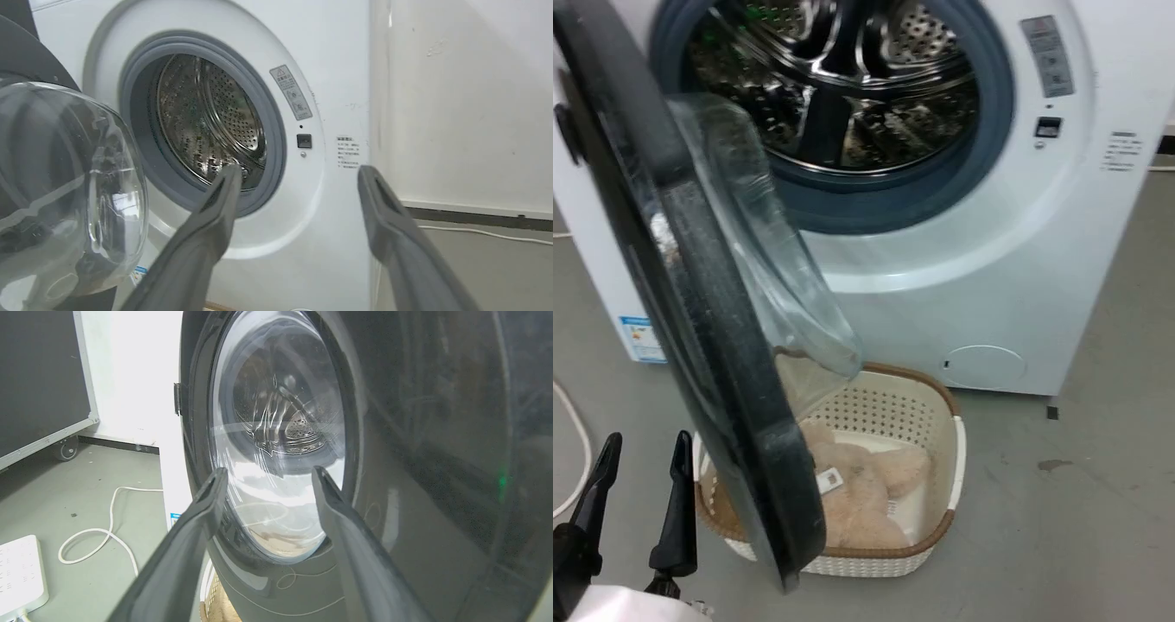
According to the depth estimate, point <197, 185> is 63.3 centimeters from the camera.
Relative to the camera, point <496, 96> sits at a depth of 73.3 centimeters.
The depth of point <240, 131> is 87.3 centimeters.
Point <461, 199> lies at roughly 87.5 centimeters from the camera.
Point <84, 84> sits 55.7 centimeters from the camera.
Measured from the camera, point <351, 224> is 43.6 centimeters away.
